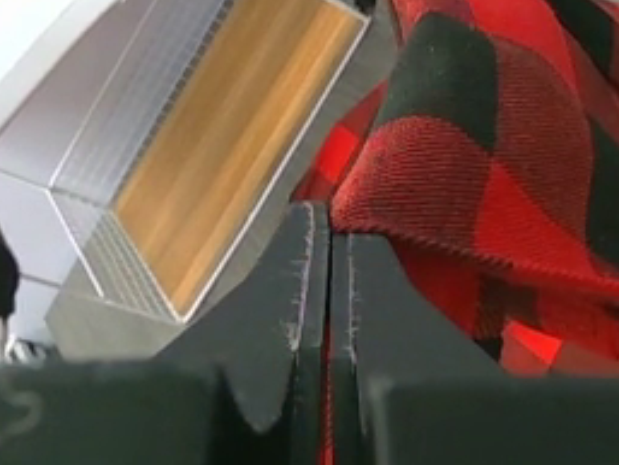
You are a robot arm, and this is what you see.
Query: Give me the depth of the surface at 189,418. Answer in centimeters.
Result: about 4.3 cm
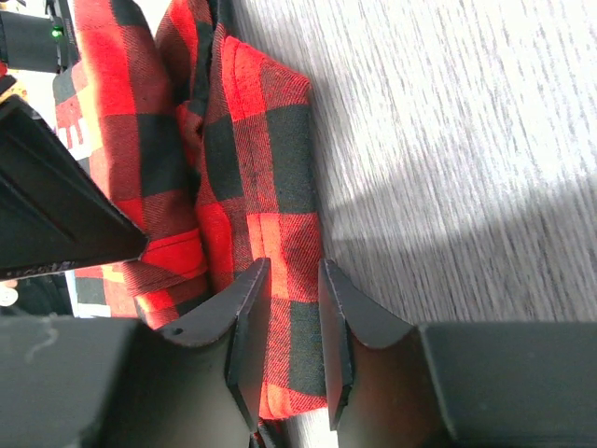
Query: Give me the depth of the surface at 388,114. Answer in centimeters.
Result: about 12.0 cm
